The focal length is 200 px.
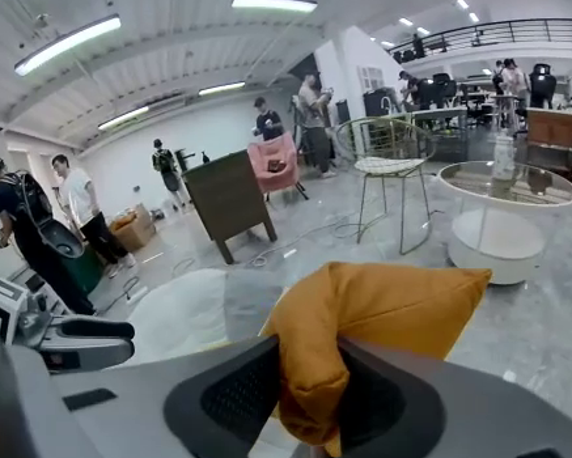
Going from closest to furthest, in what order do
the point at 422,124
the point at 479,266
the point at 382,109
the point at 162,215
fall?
the point at 479,266
the point at 422,124
the point at 382,109
the point at 162,215

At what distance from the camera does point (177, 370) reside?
0.063 metres

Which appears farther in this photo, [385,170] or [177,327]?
[385,170]

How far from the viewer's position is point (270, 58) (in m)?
4.020

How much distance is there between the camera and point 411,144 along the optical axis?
2.671 m

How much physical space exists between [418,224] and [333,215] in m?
0.756

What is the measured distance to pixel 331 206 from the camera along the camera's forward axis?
1.985 meters

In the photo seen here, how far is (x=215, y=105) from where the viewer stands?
14.688 feet

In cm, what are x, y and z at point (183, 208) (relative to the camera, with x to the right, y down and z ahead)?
(-265.5, -53.8, 493.4)

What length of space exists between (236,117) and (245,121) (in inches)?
10.16

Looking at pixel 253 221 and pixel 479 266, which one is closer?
pixel 479 266

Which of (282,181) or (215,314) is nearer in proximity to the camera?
(215,314)

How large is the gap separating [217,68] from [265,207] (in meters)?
4.418

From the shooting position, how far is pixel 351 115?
11.513 feet

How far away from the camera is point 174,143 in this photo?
4442 millimetres

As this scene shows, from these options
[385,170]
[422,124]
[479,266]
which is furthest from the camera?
[422,124]

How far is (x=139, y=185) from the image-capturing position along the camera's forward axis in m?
4.428

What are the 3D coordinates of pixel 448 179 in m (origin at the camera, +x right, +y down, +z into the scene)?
(0.668, -0.215, 0.656)

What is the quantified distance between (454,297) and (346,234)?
1.337m

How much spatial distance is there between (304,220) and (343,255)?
0.743 meters

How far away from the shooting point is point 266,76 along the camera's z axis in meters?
4.529

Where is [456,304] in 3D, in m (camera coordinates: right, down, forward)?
(0.101, 0.045, 0.089)

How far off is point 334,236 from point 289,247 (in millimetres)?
342
